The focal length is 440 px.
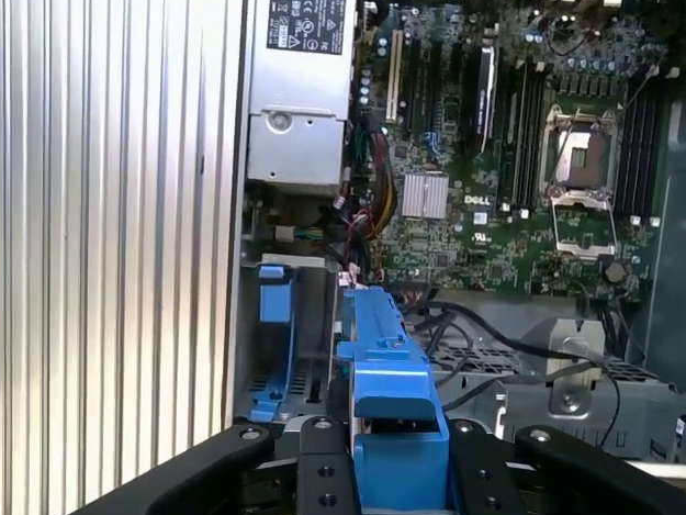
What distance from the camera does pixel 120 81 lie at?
0.466 m

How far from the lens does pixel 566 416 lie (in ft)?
1.260

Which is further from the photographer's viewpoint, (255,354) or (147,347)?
(147,347)

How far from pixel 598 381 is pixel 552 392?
0.148 feet

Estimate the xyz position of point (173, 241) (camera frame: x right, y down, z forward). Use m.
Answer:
(-0.188, -0.018, 0.483)

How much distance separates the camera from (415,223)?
1.499ft

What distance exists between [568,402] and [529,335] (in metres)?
0.067

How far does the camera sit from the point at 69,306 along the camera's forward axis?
493mm

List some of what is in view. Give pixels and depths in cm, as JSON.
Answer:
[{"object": "blue bracket", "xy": [388, 402], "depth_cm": 10.5}]

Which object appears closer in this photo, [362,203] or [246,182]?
[246,182]

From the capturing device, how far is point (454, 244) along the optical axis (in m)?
0.459

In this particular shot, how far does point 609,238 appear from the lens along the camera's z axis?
46.0 centimetres

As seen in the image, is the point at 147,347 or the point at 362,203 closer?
the point at 362,203

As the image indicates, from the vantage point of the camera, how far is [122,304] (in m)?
0.491

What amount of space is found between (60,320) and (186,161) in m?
0.233

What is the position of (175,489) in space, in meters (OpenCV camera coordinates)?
(-0.034, 0.046, 0.086)

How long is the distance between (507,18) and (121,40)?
0.403m

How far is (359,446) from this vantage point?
0.101m
